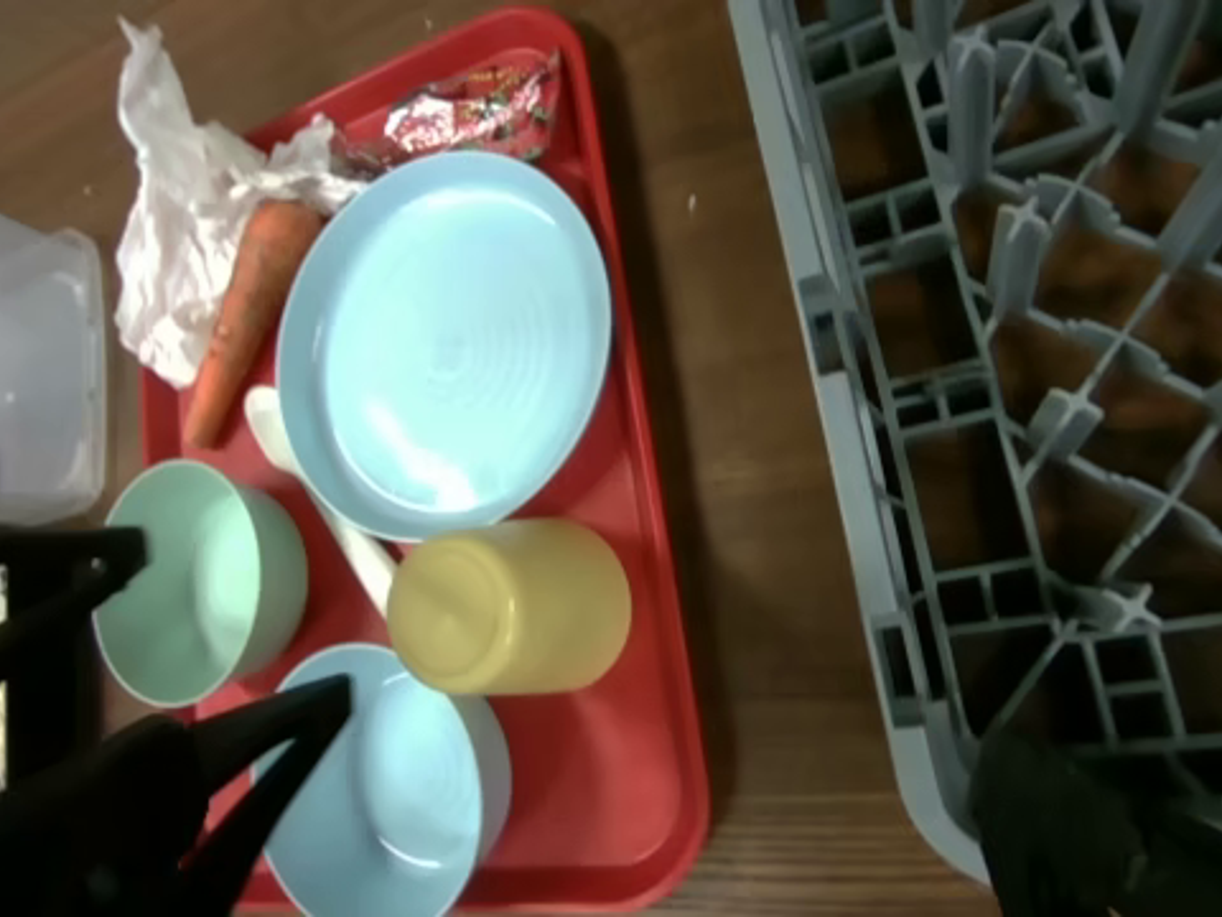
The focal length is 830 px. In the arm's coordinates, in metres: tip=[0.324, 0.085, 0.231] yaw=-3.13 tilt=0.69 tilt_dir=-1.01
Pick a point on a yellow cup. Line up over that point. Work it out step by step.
Yellow cup: pixel (507, 602)
Where the gripper would land: (837, 635)
Error right in the image ≈ -0.098 m
Error up in the image ≈ 0.013 m
Image right, in the arm's axes = (cos(yaw), sin(yaw)) = (cos(-3.13), sin(-3.13)) = (-1.000, -0.012)
Image up, in the arm's axes = (-sin(yaw), cos(yaw)) = (0.012, -1.000)
Move = error right × image right + error up × image up = -0.098 × (-1.000, -0.012) + 0.013 × (0.012, -1.000) = (0.098, -0.012) m
Target = tip + move = (0.324, 0.085) + (0.098, -0.012) = (0.422, 0.073) m
Length of the move = √(0.098² + (-0.012)²) = 0.099 m
Lined up before the move (within 0.02 m)? 0.099 ≥ 0.02, so no
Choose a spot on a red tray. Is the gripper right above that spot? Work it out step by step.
Red tray: pixel (599, 844)
Where the gripper would land: (837, 635)
Error right in the image ≈ -0.098 m
Error up in the image ≈ -0.089 m
Image right, in the arm's axes = (cos(yaw), sin(yaw)) = (cos(-3.13), sin(-3.13)) = (-1.000, -0.012)
Image up, in the arm's axes = (-sin(yaw), cos(yaw)) = (0.012, -1.000)
Move = error right × image right + error up × image up = -0.098 × (-1.000, -0.012) + (-0.089) × (0.012, -1.000) = (0.097, 0.090) m
Target = tip + move = (0.324, 0.085) + (0.097, 0.090) = (0.421, 0.175) m
Length of the move = √(0.097² + 0.090²) = 0.132 m
Lined up (within 0.02 m)? 0.132 ≥ 0.02, so no
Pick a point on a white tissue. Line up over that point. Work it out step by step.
White tissue: pixel (210, 177)
Where the gripper would land: (837, 635)
Error right in the image ≈ -0.297 m
Error up in the image ≈ 0.223 m
Image right, in the arm's axes = (cos(yaw), sin(yaw)) = (cos(-3.13), sin(-3.13)) = (-1.000, -0.012)
Image up, in the arm's axes = (-sin(yaw), cos(yaw)) = (0.012, -1.000)
Move = error right × image right + error up × image up = -0.297 × (-1.000, -0.012) + 0.223 × (0.012, -1.000) = (0.300, -0.219) m
Target = tip + move = (0.324, 0.085) + (0.300, -0.219) = (0.624, -0.134) m
Length of the move = √(0.300² + (-0.219)²) = 0.371 m
Lined up before the move (within 0.02 m)? 0.371 ≥ 0.02, so no
